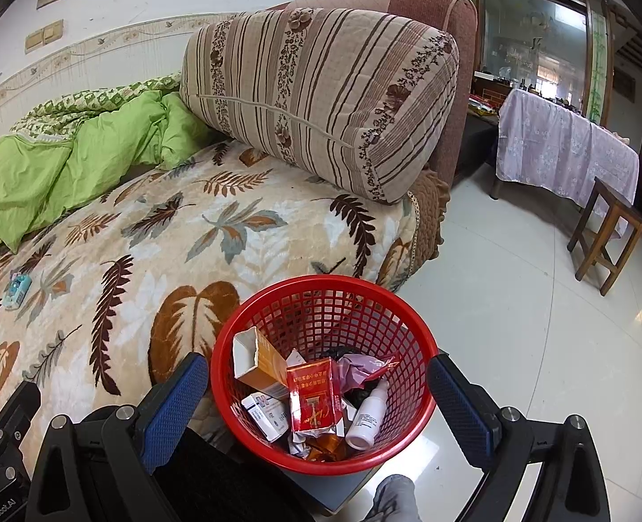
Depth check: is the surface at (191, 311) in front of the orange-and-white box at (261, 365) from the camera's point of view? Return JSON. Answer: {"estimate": false}
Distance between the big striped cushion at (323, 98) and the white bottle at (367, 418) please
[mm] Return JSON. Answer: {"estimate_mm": 464}
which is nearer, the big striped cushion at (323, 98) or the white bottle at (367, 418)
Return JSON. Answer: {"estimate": "white bottle"}
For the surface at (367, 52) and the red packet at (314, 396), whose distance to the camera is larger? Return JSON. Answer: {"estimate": "surface at (367, 52)"}
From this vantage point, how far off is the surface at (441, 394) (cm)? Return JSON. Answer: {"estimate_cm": 8.8}
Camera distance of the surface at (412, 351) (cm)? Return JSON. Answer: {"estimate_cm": 26.2}
